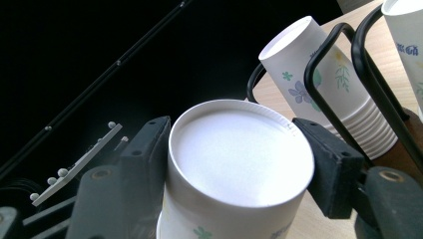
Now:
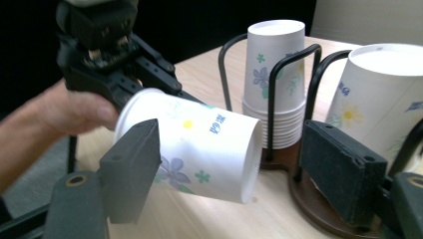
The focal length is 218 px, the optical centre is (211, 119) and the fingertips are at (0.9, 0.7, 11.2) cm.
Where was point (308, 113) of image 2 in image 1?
[381, 98]
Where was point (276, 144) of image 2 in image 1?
[371, 153]
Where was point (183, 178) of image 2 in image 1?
out of view
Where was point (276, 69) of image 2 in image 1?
[308, 76]
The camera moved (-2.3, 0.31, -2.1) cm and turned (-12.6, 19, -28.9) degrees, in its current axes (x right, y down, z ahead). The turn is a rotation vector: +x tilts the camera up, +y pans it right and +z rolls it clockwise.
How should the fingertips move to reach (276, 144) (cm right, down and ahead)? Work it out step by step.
Match in image 1: (371, 153)
Lens distortion: small
With the camera's turn undone = (371, 153) rotated by (12.6, -19, 28.9) degrees = (260, 149)
Parallax in x = 260 − 276 = -16 px
Pixels from centre = 260 − 211 = 49 px
Depth = (focal length × move right − pixels from centre × move ahead) ÷ parallax = (218 × (-2.3) − 49 × (-2.1)) ÷ (-16) = (-501.4 − (-102.9)) ÷ (-16) = -398.5 ÷ (-16) = 24.9 cm
Right of the camera ≈ 7.6 cm
Down from the camera ≈ 3.0 cm
Offset = (right, down, depth) − fingertips = (7.6, 3.0, 24.9) − (0.9, 0.7, 11.2) = (6.7, 2.3, 13.7) cm
Between the fingers? no
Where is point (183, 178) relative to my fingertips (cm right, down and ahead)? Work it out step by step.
Match in image 1: out of view, so can't triangulate
Depth ≈ 12.3 cm
Right of the camera = (x − centre x) × depth ÷ focal length = (183 − 211) × 12.3 ÷ 218 = -1.6 cm
Down from the camera = (y − centre y) × depth ÷ focal length = (178 − 119) × 12.3 ÷ 218 = 3.3 cm
Offset = (right, down, depth) − fingertips = (-1.6, 3.3, 12.3) − (0.9, 0.7, 11.2) = (-2.5, 2.6, 1.1) cm
Between the fingers? no
